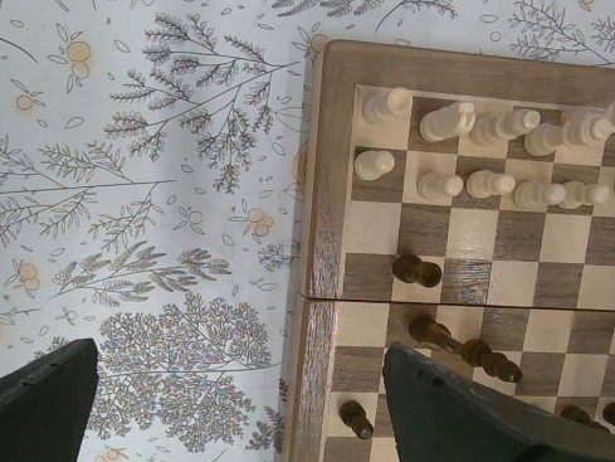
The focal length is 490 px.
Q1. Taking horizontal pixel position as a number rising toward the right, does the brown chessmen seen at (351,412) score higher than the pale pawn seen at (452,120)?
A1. no

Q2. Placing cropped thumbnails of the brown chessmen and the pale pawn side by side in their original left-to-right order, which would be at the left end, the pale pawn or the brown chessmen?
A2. the brown chessmen

